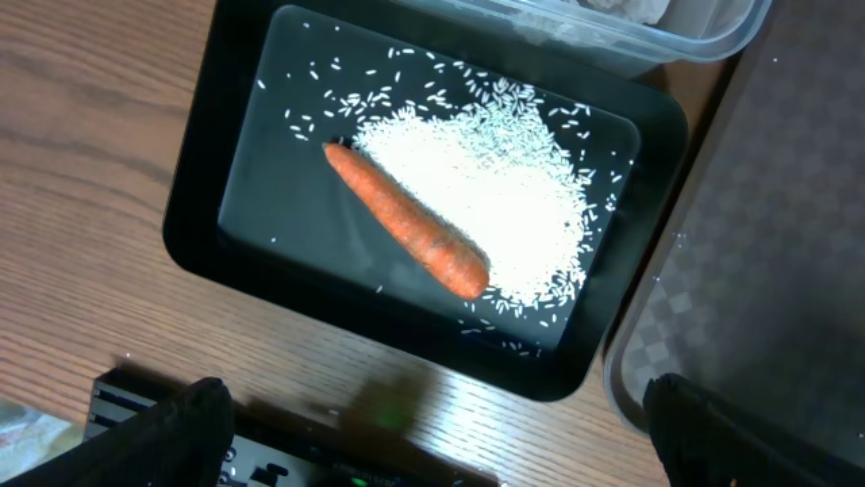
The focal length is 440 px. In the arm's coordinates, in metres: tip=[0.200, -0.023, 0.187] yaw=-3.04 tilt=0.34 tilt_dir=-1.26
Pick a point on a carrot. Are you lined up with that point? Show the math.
Carrot: pixel (449, 259)
Going straight down, the gripper lands at: (455, 264)
Error right in the image ~ -0.004 m
Error up in the image ~ 0.003 m
Image right, in the arm's axes = (cos(yaw), sin(yaw)) = (cos(-3.04), sin(-3.04)) = (-0.995, -0.101)
Image up, in the arm's axes = (-sin(yaw), cos(yaw)) = (0.101, -0.995)
Move = error right * image right + error up * image up = -0.004 * (-0.995, -0.101) + 0.003 * (0.101, -0.995) = (0.004, -0.003) m
Target = tip + move = (0.200, -0.023) + (0.004, -0.003) = (0.204, -0.026) m
Distance to move = sqrt(0.004**2 + (-0.003)**2) = 0.005 m
Lined up (within 0.02 m)? 0.005 < 0.02, so yes
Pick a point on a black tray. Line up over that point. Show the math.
Black tray: pixel (257, 268)
Going straight down, the gripper lands at: (455, 264)
Error right in the image ~ -0.138 m
Error up in the image ~ -0.010 m
Image right, in the arm's axes = (cos(yaw), sin(yaw)) = (cos(-3.04), sin(-3.04)) = (-0.995, -0.101)
Image up, in the arm's axes = (-sin(yaw), cos(yaw)) = (0.101, -0.995)
Move = error right * image right + error up * image up = -0.138 * (-0.995, -0.101) + (-0.010) * (0.101, -0.995) = (0.136, 0.024) m
Target = tip + move = (0.200, -0.023) + (0.136, 0.024) = (0.336, 0.001) m
Distance to move = sqrt(0.136**2 + 0.024**2) = 0.138 m
Lined up to begin with (within 0.02 m)? 0.138 >= 0.02, so no
